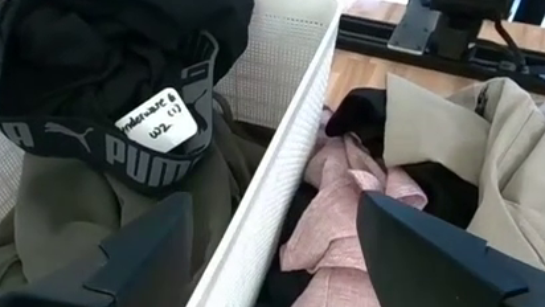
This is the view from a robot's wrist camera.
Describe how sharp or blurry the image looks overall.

Somewhat soft and slightly blurry

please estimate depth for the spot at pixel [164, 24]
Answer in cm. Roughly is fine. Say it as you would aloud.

Twenty-nine centimetres

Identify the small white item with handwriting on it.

A label or sticker

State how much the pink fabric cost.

I can't tell the pink fabric's price from the photo.

